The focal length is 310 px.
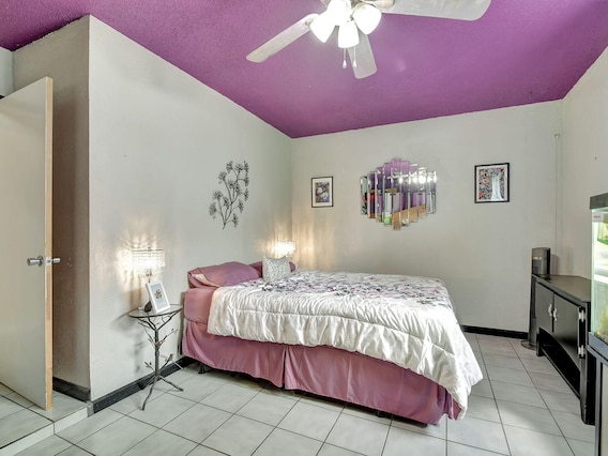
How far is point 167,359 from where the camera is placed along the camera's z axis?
2.55 meters

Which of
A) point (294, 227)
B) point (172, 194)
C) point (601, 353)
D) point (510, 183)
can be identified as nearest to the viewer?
point (601, 353)

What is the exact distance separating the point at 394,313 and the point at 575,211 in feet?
8.00

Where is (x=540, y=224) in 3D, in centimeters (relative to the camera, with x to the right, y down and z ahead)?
(268, -4, 354)

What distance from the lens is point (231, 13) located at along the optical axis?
2.02 m

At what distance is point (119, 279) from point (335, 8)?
7.33ft

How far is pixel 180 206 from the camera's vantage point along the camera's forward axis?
2.79m

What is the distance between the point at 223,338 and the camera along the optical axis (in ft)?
8.49

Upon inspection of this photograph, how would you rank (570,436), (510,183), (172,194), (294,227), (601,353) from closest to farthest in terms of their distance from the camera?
(601,353) < (570,436) < (172,194) < (510,183) < (294,227)

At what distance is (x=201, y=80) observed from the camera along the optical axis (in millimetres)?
3018

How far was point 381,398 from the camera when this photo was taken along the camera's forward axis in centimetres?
206

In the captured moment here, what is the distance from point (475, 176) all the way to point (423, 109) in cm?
103

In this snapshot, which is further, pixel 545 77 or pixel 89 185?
pixel 545 77

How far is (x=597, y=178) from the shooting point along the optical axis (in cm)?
263

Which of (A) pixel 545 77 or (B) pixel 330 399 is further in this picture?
(A) pixel 545 77

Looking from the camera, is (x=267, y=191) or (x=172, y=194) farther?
(x=267, y=191)

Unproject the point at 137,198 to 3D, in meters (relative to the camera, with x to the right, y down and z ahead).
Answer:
(-1.31, -0.23, 2.41)

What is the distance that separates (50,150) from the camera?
6.42ft

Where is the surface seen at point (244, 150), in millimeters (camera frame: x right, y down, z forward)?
(-717, -934, 3701)

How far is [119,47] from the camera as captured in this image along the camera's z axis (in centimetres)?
228

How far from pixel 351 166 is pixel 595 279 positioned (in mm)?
3247

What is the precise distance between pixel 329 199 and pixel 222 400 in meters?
3.03

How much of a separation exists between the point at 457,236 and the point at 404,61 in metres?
2.24
